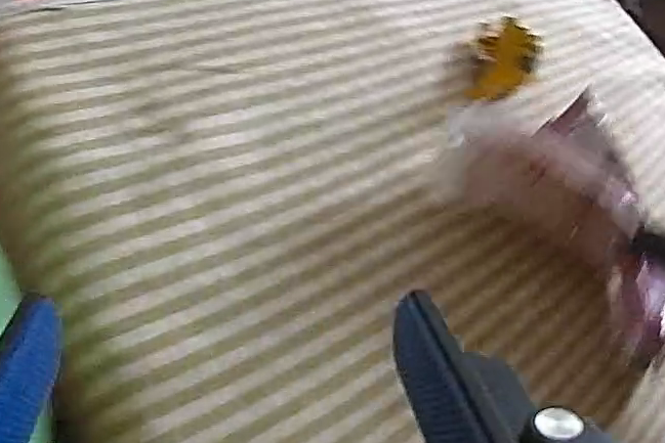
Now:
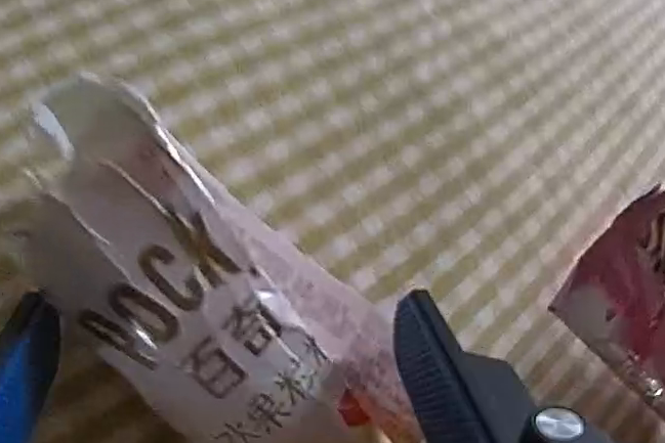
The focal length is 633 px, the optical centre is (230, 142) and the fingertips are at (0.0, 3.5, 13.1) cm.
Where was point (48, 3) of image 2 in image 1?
[326, 184]
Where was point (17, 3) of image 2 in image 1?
[308, 182]
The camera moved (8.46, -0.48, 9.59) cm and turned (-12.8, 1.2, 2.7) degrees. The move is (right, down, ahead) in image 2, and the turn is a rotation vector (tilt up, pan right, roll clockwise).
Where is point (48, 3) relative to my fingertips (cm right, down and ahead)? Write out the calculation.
Same point in image 1: (326, 184)
Lens distortion: small
Corrected for the turn = (326, 184) rotated by (12.8, -1.2, -2.7) degrees = (312, 38)
Shift in x = 312 − 48 = 264 px
Pixels from centre = 312 − 230 = 82 px
Depth = (focal length × move right − pixels from centre × move ahead) / shift = (633 × 8.46 − 82 × 9.59) / 264 = (5355.18 − 786.38) / 264 = 4568.8 / 264 = 17.3 cm
Right of the camera ≈ -5.2 cm
Down from the camera ≈ -4.0 cm
From the fingertips = (right, down, depth) − fingertips = (-5.2, -4.0, 17.3) − (0.0, 3.5, 13.1) = (-5.2, -7.5, 4.2) cm
Between the fingers? no
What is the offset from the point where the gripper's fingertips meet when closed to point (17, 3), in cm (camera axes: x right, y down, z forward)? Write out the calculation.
Same point in image 1: (308, 182)
Lens distortion: significant, but it mostly cancels in the depth
Corrected for the turn = (308, 182) rotated by (12.8, -1.2, -2.7) degrees = (294, 36)
Shift in x = 294 − 17 = 277 px
Pixels from centre = 294 − 230 = 64 px
Depth = (focal length × move right − pixels from centre × move ahead) / shift = (633 × 8.46 − 64 × 9.59) / 277 = (5355.18 − 613.76) / 277 = 4741.42 / 277 = 17.1 cm
Right of the camera ≈ -6.1 cm
Down from the camera ≈ -4.0 cm
From the fingertips = (right, down, depth) − fingertips = (-6.1, -4.0, 17.1) − (0.0, 3.5, 13.1) = (-6.1, -7.5, 4.0) cm
Between the fingers? no
